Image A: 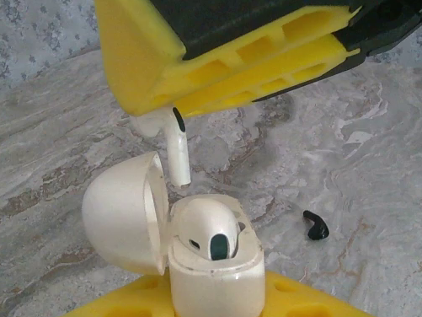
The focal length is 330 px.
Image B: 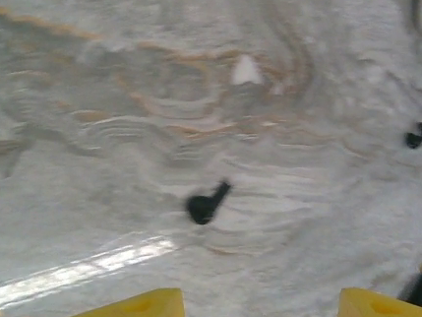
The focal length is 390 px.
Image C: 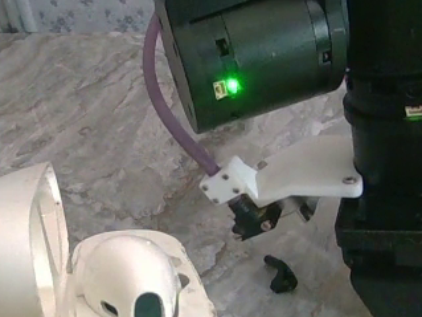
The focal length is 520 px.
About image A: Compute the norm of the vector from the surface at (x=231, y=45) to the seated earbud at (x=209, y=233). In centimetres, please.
~3.7 cm
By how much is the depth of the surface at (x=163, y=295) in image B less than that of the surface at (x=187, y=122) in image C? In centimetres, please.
40.6 cm
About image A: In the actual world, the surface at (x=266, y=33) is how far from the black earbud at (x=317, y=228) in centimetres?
~22.8 cm
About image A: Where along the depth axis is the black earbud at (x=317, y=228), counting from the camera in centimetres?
~26.5 cm
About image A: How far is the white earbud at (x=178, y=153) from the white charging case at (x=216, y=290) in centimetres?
~4.6 cm
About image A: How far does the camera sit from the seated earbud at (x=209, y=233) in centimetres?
~6.4 cm
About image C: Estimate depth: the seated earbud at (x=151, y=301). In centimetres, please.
~6.3 cm
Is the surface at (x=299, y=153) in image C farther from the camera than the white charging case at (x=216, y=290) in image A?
yep
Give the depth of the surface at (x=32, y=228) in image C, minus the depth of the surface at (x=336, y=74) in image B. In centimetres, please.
-20.9 cm
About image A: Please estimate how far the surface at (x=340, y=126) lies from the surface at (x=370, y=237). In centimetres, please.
~16.6 cm
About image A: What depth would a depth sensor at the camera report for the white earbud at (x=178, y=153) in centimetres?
~9.7 cm
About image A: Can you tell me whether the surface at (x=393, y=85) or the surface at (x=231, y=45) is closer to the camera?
the surface at (x=231, y=45)
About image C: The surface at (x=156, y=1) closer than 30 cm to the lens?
yep
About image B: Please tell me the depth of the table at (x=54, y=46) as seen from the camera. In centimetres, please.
~17.3 cm
